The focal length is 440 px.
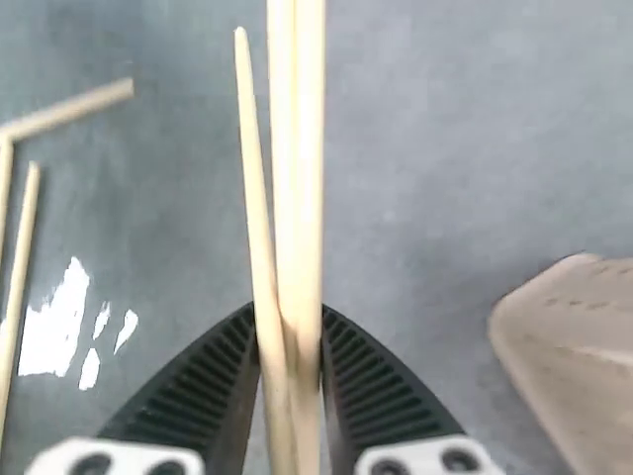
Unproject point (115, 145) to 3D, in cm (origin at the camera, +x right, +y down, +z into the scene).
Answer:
(-11.1, -4.9, 23.7)

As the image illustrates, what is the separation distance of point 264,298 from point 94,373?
154 millimetres

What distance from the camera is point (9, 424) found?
222 mm

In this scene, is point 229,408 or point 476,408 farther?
point 476,408

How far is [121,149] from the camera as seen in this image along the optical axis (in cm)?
23.7

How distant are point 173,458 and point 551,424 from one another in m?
0.219

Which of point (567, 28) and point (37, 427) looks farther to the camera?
point (567, 28)

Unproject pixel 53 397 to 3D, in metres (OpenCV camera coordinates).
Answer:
(-0.137, 0.080, 0.224)

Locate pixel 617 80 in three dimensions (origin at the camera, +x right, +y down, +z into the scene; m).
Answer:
(0.165, -0.089, 0.252)

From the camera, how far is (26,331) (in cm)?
22.7

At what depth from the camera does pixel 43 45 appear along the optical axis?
0.239m

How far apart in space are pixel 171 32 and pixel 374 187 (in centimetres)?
13.8

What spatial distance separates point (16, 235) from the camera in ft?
0.758

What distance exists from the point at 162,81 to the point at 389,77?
12.3 centimetres

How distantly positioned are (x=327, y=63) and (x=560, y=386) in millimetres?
196

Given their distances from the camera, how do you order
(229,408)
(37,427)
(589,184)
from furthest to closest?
(589,184)
(37,427)
(229,408)

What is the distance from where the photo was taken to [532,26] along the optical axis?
0.829ft

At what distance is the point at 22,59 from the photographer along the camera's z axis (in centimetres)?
23.8

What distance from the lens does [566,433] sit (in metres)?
0.223

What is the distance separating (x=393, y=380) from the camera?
0.319ft

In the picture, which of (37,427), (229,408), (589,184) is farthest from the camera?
(589,184)

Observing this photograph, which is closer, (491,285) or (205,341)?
(205,341)

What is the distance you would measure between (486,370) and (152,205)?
0.642ft
